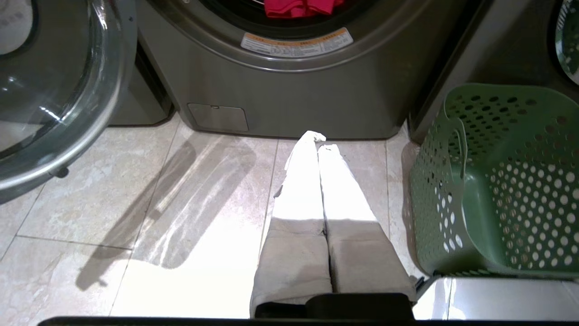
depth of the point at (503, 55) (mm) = 586
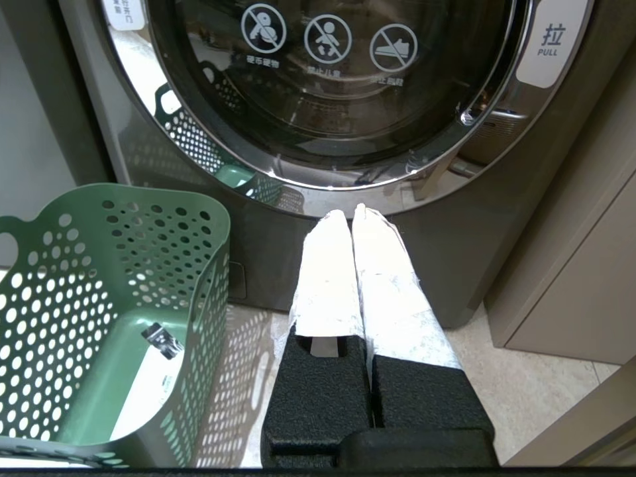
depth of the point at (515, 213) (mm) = 652
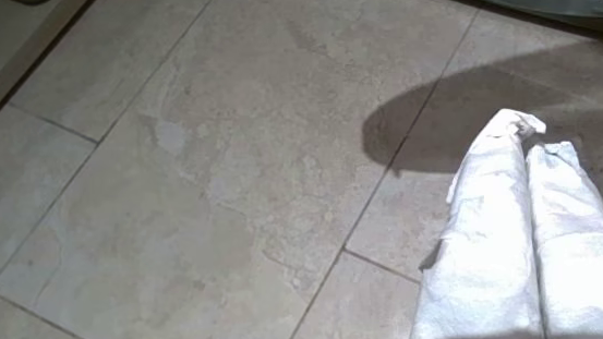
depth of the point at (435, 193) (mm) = 804
